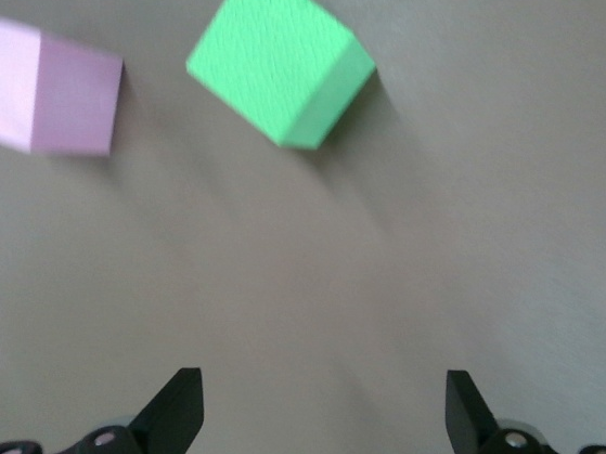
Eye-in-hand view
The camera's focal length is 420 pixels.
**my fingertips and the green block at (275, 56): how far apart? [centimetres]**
14.9

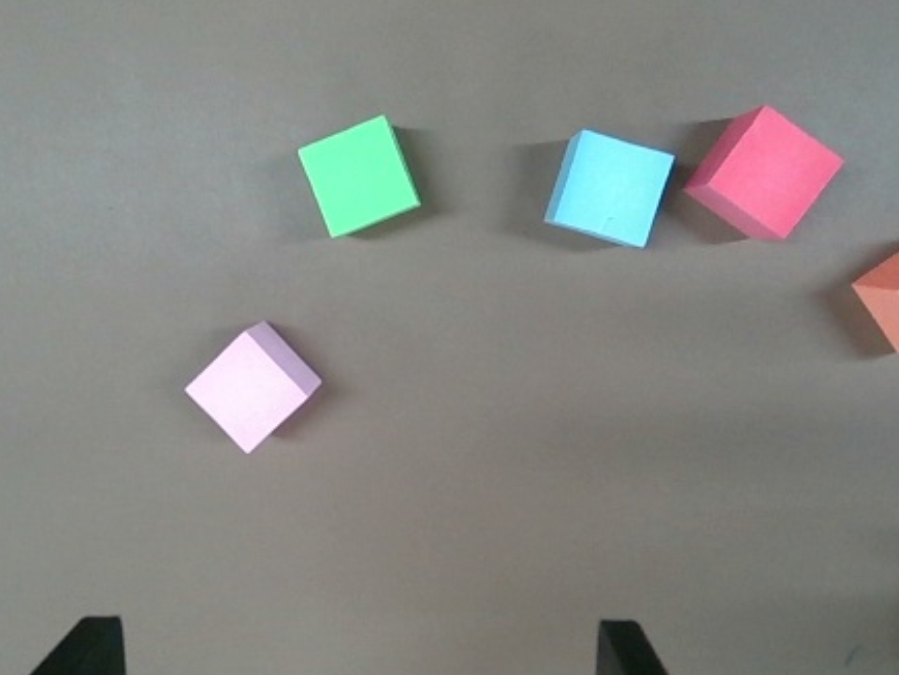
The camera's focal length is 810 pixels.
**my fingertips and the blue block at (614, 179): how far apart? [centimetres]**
41.0

